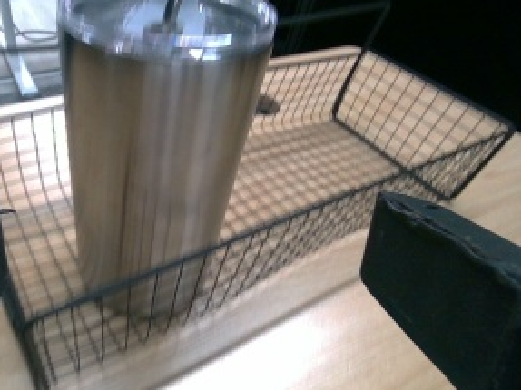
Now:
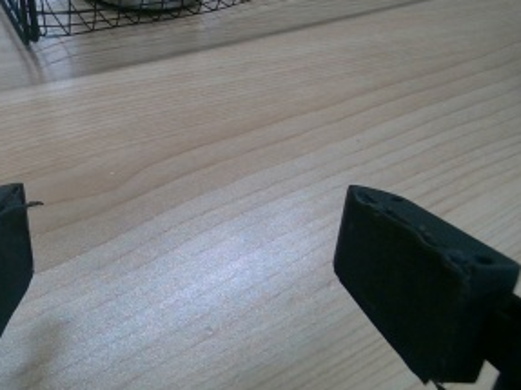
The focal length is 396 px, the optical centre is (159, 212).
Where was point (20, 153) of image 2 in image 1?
out of view
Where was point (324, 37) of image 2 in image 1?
[325, 321]
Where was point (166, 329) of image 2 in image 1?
out of view
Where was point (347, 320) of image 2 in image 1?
out of view
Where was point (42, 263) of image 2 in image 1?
out of view
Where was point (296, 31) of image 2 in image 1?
[298, 317]
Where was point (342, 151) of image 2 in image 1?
out of view
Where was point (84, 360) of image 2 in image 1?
out of view
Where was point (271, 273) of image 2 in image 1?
out of view
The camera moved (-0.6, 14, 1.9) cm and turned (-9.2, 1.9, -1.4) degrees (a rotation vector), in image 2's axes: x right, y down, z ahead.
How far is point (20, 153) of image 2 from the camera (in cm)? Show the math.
Match in image 1: out of view, so can't triangulate
Depth by eye: about 16.3 cm
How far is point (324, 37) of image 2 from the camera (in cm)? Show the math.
Match in image 1: (325, 321)
Lens distortion: small
With the camera's turn undone = (325, 321) rotated by (9.2, -1.9, 1.4) degrees = (303, 258)
Shift in y = 258 - 37 = 221 px
Pixels from centre = 258 - 212 = 46 px
Depth = (focal length * move down - pixels from centre * move ahead) / shift = (396 * 14 - 46 * 1.9) / 221 = (5544 - 87.4) / 221 = 5456.6 / 221 = 24.7 cm
